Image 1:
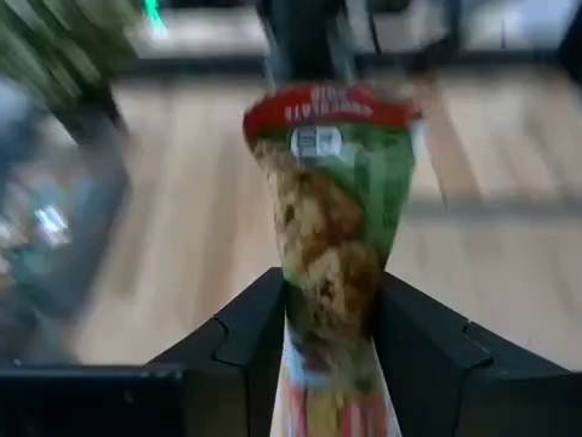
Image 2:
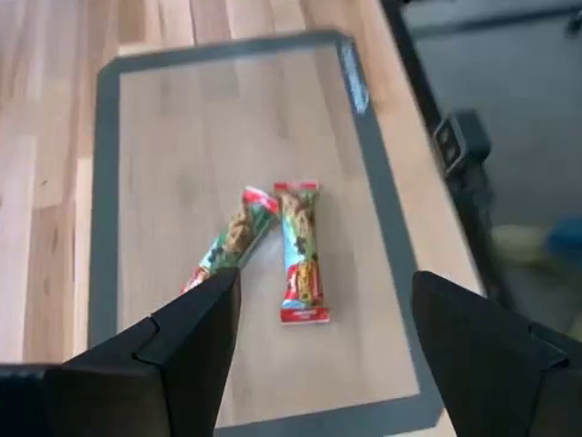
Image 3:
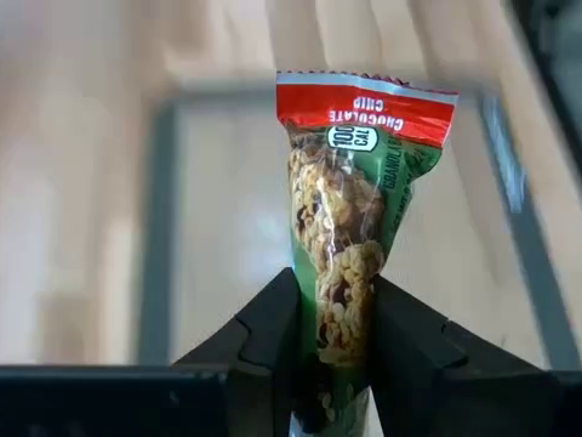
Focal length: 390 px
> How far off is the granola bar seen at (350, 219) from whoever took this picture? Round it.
about 9 centimeters
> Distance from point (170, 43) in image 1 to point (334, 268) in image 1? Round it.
about 62 centimeters
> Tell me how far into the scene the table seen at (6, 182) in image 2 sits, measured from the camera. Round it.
about 41 centimeters
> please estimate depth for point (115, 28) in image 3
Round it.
about 34 centimeters
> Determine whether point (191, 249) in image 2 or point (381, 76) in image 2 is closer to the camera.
point (191, 249) in image 2
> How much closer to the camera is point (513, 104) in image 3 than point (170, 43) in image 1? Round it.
27 centimeters
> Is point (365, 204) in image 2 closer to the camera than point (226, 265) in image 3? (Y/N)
N
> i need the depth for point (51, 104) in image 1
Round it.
about 41 centimeters
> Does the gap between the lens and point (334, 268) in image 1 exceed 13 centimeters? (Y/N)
N
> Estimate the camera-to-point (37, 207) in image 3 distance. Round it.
about 28 centimeters
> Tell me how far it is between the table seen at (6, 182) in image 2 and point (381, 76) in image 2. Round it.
about 42 centimeters
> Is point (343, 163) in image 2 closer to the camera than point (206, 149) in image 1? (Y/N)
Y
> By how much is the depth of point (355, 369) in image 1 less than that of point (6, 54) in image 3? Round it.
23 centimeters
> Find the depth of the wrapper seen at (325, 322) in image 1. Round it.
about 10 centimeters
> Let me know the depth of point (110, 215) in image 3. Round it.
about 28 centimeters
